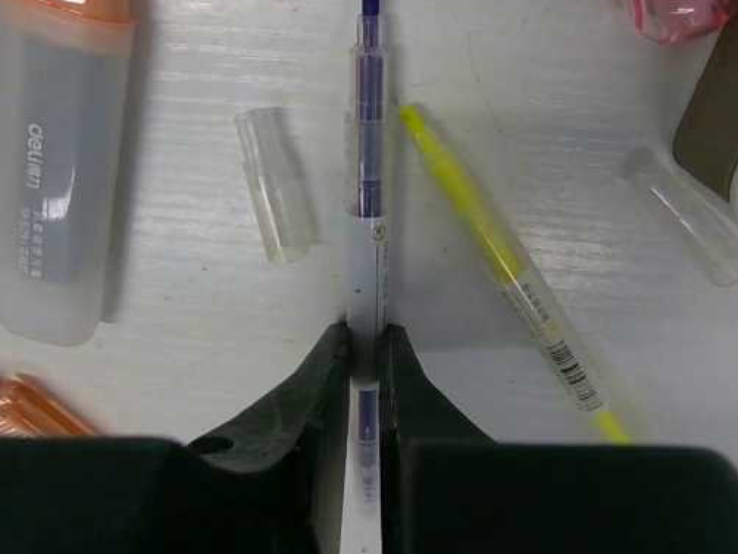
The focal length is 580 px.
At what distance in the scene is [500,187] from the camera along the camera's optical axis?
12.7 centimetres

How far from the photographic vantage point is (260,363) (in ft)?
0.510

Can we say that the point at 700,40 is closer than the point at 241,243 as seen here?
Yes

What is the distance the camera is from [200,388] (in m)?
0.161

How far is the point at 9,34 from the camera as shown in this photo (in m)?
0.108

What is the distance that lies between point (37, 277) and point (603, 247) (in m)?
0.130

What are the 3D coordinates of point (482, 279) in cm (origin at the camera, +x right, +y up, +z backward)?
(2.8, -0.1, -13.9)

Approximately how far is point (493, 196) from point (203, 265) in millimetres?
71

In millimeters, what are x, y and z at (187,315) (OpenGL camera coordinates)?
(-46, -10, -149)

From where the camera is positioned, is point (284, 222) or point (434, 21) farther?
point (284, 222)

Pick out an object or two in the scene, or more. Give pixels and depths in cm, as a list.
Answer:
- desk [524, 6]: 10.9 cm
- yellow pen [509, 263]: 13.6 cm
- purple pen [369, 197]: 12.5 cm

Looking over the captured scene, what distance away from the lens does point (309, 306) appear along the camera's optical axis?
0.478 ft

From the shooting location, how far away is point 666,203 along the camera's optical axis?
12.6 centimetres

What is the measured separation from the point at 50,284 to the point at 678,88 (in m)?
0.143

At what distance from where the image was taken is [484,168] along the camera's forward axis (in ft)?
0.411

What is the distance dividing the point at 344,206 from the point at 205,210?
32 mm

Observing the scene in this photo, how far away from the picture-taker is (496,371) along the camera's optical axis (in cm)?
15.3

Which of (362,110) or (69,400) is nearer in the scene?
(362,110)
